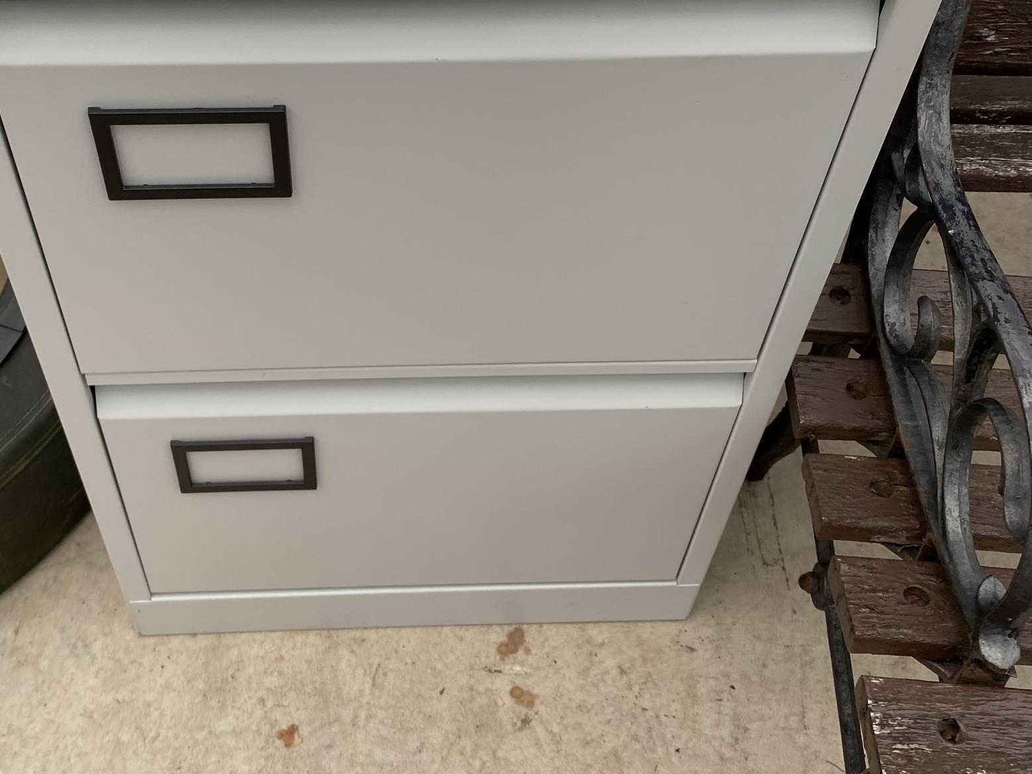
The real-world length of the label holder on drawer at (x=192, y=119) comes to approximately 97 mm.
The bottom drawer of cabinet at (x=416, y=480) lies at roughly 1031 mm from the camera.
